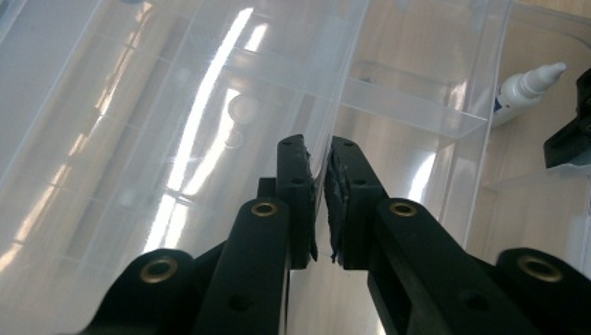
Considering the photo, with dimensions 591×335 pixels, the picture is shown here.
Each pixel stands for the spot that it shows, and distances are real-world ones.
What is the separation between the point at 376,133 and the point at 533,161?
0.498 ft

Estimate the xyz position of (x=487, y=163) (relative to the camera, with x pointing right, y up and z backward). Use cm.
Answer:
(18.3, 0.4, -29.2)

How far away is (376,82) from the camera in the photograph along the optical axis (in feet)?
1.02

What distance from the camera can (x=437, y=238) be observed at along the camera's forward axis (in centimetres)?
6.5

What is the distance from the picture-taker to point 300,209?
0.278ft

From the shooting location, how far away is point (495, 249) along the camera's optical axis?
0.28 m

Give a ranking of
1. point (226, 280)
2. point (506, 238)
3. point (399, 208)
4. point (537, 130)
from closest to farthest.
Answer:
point (226, 280) → point (399, 208) → point (506, 238) → point (537, 130)

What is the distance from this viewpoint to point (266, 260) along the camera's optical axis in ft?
0.20

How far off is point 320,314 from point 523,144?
0.25 meters

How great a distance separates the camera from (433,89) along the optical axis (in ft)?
1.02

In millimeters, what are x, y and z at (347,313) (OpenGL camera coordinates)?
(45, -126, -265)

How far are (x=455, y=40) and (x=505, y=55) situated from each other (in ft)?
0.17

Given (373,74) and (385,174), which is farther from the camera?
(373,74)

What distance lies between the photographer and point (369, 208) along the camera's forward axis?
82mm

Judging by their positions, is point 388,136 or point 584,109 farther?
point 388,136

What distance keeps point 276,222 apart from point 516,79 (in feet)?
0.87

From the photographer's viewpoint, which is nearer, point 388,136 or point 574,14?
point 388,136

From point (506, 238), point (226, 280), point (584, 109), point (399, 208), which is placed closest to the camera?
point (226, 280)

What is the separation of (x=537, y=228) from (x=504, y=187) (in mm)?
45

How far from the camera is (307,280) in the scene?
271 mm

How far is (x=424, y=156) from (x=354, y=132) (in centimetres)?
7.1

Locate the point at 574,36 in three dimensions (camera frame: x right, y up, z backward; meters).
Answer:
(0.292, 0.137, -0.320)

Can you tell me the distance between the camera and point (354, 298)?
26.8cm
